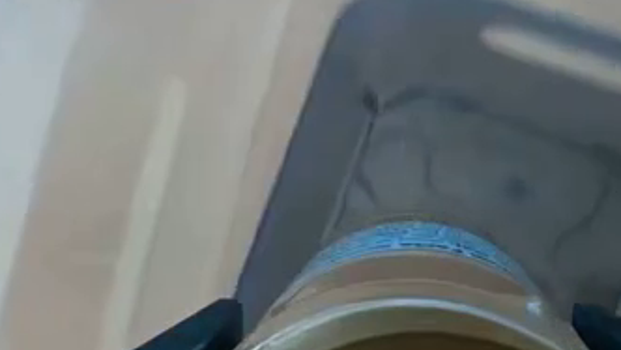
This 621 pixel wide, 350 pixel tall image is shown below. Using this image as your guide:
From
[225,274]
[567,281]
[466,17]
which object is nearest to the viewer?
[466,17]

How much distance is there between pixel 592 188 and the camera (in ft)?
0.786

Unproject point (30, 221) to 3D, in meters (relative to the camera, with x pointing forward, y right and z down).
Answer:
(0.283, -0.126, 0.022)

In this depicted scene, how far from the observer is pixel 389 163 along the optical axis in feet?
0.839

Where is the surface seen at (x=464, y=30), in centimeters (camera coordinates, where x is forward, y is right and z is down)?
(19.3, 4.9, -4.5)

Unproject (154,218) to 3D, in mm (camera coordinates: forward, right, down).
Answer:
(273, -68, 20)

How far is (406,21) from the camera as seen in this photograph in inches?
7.64

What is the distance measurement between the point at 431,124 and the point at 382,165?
27 mm

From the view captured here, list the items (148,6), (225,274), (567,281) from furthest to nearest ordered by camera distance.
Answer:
(148,6), (225,274), (567,281)

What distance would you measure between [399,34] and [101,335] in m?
0.182

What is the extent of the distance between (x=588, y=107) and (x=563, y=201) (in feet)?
0.154

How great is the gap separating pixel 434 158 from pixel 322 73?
0.083 m

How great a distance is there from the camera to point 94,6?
291 millimetres

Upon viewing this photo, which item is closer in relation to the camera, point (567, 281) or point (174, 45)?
point (567, 281)

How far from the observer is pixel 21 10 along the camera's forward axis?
0.297 m

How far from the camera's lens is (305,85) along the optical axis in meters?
0.268

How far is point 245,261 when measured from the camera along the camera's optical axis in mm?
262

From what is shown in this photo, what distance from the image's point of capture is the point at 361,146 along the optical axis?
0.256 metres

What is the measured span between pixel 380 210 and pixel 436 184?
0.085 feet

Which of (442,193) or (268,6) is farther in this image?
(268,6)

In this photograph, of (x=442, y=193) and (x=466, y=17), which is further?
(x=442, y=193)

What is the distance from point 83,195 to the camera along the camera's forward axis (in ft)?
0.918

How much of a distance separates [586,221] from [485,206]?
41mm
